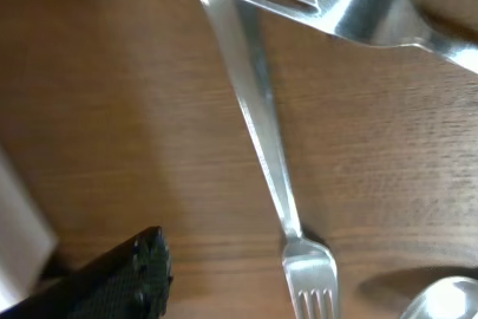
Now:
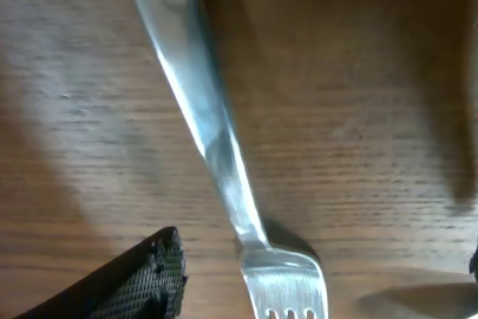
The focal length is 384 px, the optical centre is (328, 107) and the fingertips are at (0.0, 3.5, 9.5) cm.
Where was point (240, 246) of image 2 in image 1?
[284, 239]
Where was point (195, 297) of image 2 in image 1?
[248, 290]
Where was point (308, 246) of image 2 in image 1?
[325, 242]
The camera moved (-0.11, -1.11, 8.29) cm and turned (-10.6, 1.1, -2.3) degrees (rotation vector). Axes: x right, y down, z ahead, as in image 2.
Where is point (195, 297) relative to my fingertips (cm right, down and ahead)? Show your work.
In image 1: (248, 290)
Lens distortion: small
Without the rotation = (248, 290) rotated by (10.6, -1.1, 2.3) degrees = (240, 206)
Parallax in y = 206 - 297 = -91 px
Pixels from centre = 206 - 107 = 99 px
Depth = (focal length · move down - pixels from centre · move ahead) / parallax = (384 · (-1.11) - 99 · 8.29) / (-91) = (-426.24 - 820.71) / (-91) = -1246.95 / (-91) = 13.7 cm
Right of the camera = (x - centre x) · depth / focal length = (195 - 328) · 13.7 / 384 = -4.7 cm
Down from the camera = (y - centre y) · depth / focal length = (297 - 107) · 13.7 / 384 = 6.8 cm
From the fingertips = (right, down, depth) - fingertips = (-4.7, 6.8, 13.7) - (0.0, 3.5, 9.5) = (-4.7, 3.3, 4.2) cm
Would closing now pinch that exact spot? no
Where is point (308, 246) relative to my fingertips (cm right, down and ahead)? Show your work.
In image 1: (325, 242)
Lens distortion: small
Without the rotation = (325, 242) rotated by (10.6, -1.1, 2.3) degrees = (314, 166)
Parallax in y = 166 - 246 = -80 px
Pixels from centre = 166 - 107 = 59 px
Depth = (focal length · move down - pixels from centre · move ahead) / parallax = (384 · (-1.11) - 59 · 8.29) / (-80) = (-426.24 - 489.11) / (-80) = -915.35 / (-80) = 11.4 cm
Right of the camera = (x - centre x) · depth / focal length = (308 - 328) · 11.4 / 384 = -0.6 cm
Down from the camera = (y - centre y) · depth / focal length = (246 - 107) · 11.4 / 384 = 4.1 cm
From the fingertips = (right, down, depth) - fingertips = (-0.6, 4.1, 11.4) - (0.0, 3.5, 9.5) = (-0.6, 0.6, 1.9) cm
Would closing now pinch that exact spot? maybe
